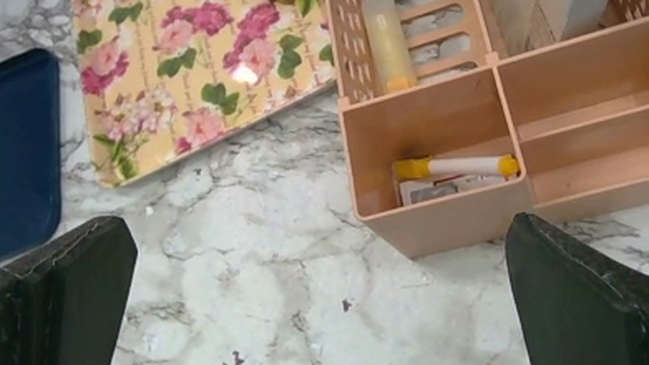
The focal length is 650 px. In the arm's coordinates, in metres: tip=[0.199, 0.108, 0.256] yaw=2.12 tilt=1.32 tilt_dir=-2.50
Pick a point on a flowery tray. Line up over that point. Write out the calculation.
Flowery tray: pixel (163, 67)
Spot straight below the gripper: (490, 355)
Gap right in the picture ≈ -0.230 m
Gap up in the picture ≈ 0.231 m
Picture right, in the arm's axes = (cos(yaw), sin(yaw)) = (cos(2.12), sin(2.12)) = (-0.522, 0.853)
Picture up, in the arm's axes = (-sin(yaw), cos(yaw)) = (-0.853, -0.522)
Move = gap right * picture right + gap up * picture up = -0.230 * (-0.522, 0.853) + 0.231 * (-0.853, -0.522) = (-0.077, -0.317) m
Target = tip + move = (0.199, 0.108) + (-0.077, -0.317) = (0.122, -0.209) m
Length of the move = sqrt((-0.077)^2 + (-0.317)^2) = 0.326 m
Lined up to begin with (within 0.02 m)? 0.326 >= 0.02, so no
